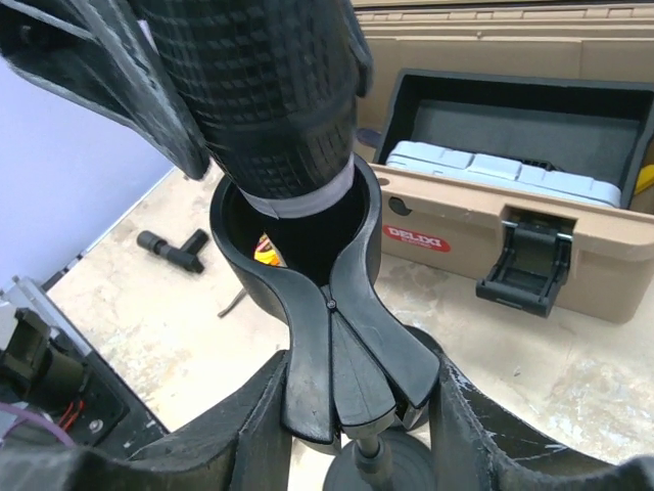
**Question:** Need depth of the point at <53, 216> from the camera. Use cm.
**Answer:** About 79.0 cm from the camera.

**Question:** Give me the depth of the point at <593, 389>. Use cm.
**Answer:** Approximately 35.4 cm.

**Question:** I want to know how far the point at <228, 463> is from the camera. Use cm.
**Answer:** The camera is 7.5 cm from the point at <228, 463>.

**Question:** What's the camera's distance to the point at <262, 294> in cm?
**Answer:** Roughly 13.9 cm.

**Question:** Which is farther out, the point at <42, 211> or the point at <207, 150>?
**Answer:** The point at <42, 211> sits farther back.

